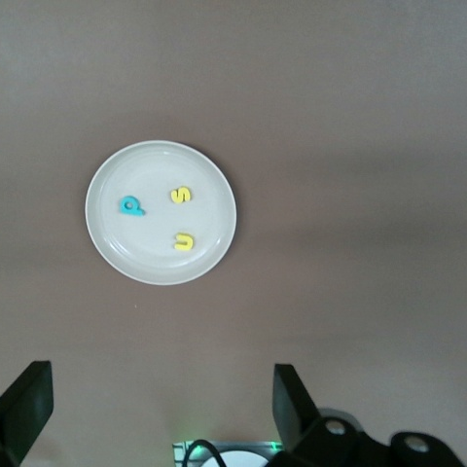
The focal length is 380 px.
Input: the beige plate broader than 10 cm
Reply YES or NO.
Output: YES
